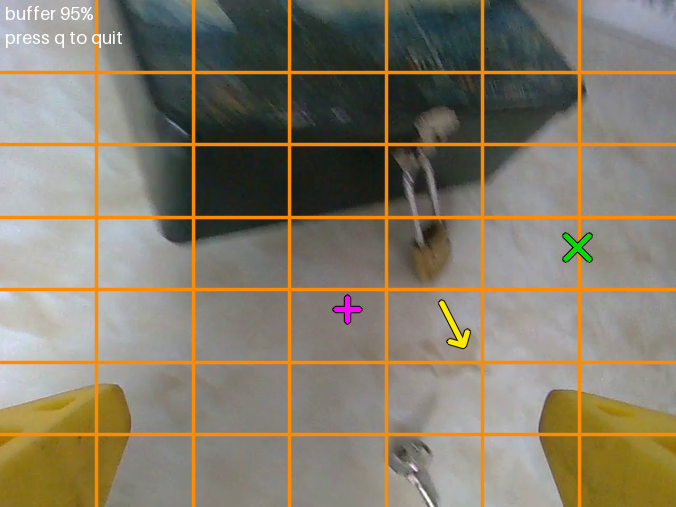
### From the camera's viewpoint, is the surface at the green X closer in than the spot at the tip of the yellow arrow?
No.

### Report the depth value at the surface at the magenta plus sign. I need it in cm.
22.1 cm.

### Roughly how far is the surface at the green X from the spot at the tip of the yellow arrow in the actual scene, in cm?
14.4 cm.

